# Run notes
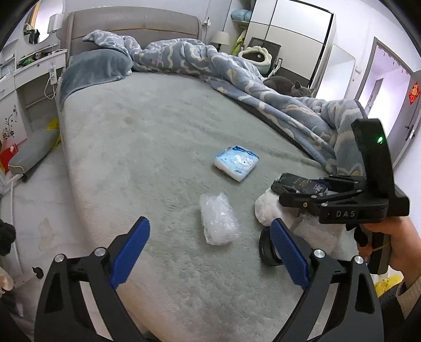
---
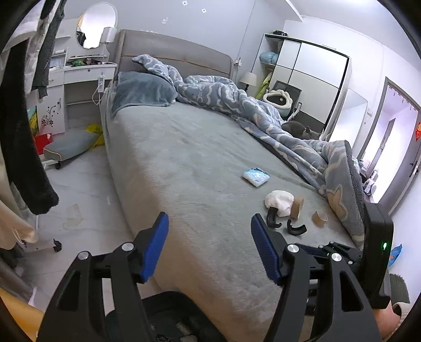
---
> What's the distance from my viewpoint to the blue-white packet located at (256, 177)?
16.7 inches
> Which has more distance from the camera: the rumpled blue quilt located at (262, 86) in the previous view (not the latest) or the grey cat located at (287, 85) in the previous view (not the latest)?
the grey cat
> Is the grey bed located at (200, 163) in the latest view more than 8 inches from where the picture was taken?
yep
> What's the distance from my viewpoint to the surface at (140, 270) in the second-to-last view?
5.6 inches
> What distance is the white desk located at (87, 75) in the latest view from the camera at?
34.2 inches
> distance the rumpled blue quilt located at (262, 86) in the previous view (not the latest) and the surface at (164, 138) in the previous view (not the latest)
17.0 inches
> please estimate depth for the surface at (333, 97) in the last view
58.7 inches
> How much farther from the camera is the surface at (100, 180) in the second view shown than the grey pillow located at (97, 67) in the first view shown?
11.7 inches
